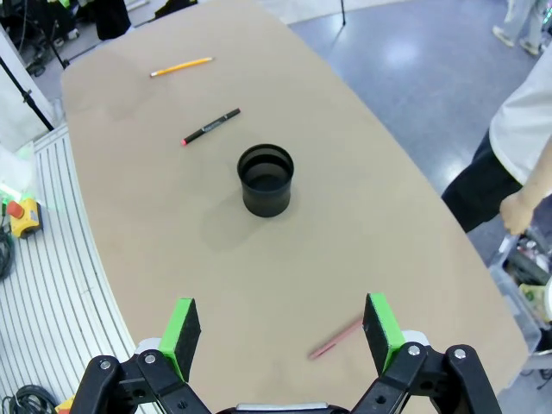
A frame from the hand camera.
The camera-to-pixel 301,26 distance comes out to 210.3 cm.
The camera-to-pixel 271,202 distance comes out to 47.3 cm.
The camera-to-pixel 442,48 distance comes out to 209.8 cm.
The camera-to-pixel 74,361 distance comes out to 54.1 cm.
